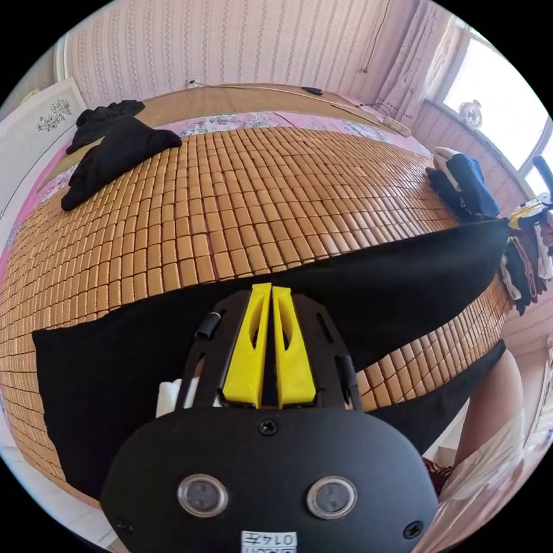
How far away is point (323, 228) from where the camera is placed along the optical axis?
36.4 centimetres

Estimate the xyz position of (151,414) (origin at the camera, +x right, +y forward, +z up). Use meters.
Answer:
(-0.170, 0.165, -0.183)

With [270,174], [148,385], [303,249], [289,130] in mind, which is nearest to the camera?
[148,385]

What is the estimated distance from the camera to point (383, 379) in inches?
9.54

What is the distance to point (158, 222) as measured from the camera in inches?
12.21

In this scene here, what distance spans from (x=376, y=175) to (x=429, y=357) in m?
0.56

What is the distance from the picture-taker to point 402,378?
245 mm

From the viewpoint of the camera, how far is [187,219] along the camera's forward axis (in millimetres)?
322

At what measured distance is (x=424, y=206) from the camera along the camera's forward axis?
1.650 ft

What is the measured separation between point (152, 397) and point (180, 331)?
0.10m

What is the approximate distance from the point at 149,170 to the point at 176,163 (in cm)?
8.4

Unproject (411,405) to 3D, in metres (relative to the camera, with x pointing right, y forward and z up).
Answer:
(0.235, 0.212, -0.218)

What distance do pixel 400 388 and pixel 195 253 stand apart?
1.413 feet

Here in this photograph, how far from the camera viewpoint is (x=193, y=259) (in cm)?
28.9

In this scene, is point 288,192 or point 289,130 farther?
point 289,130

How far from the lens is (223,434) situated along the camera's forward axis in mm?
41

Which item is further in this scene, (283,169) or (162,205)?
(283,169)

